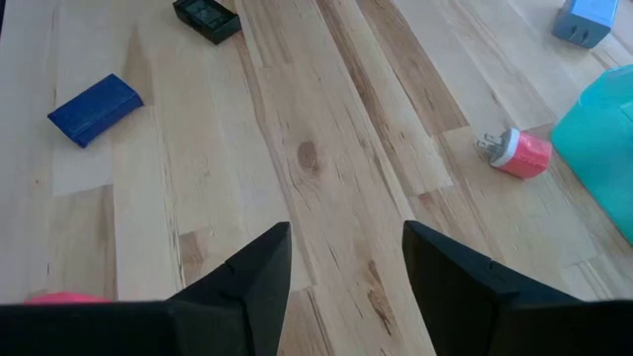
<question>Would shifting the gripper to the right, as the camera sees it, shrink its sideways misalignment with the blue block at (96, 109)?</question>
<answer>no</answer>
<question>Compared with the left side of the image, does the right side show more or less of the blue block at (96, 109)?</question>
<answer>less</answer>
